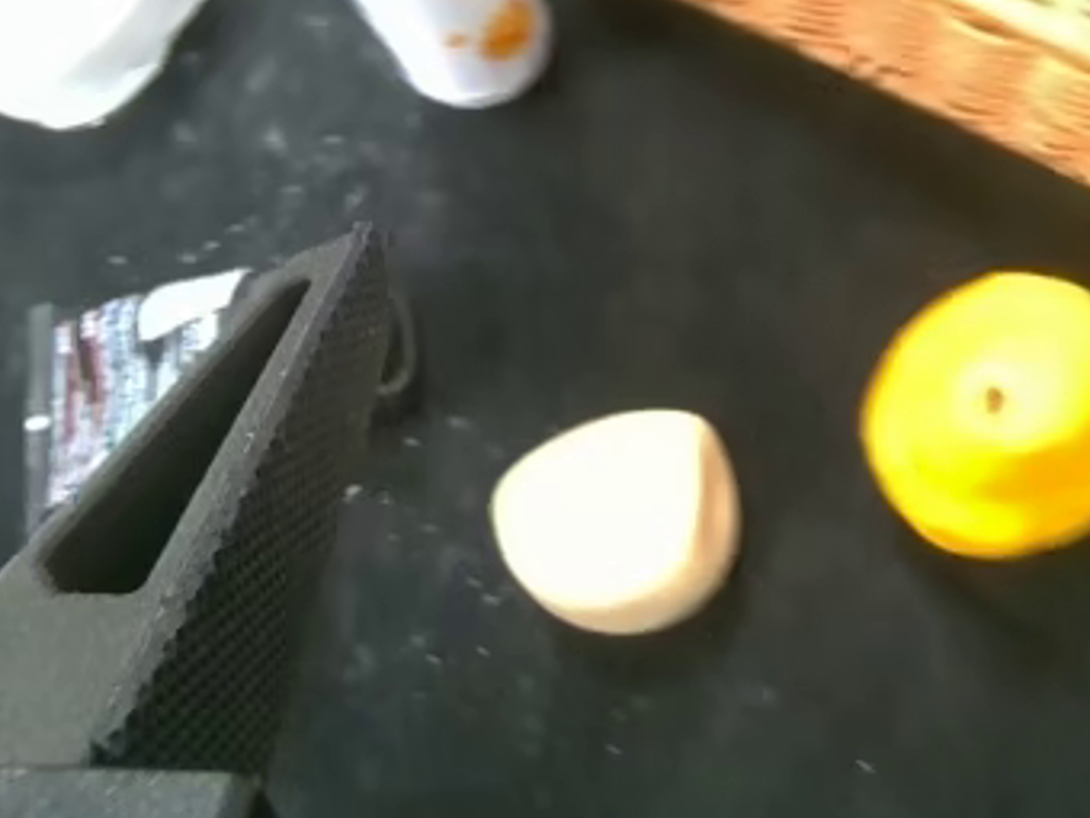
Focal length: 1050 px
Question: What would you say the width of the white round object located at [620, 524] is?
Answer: Approximately 0.061m.

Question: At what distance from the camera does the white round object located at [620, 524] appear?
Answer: Approximately 0.263m.

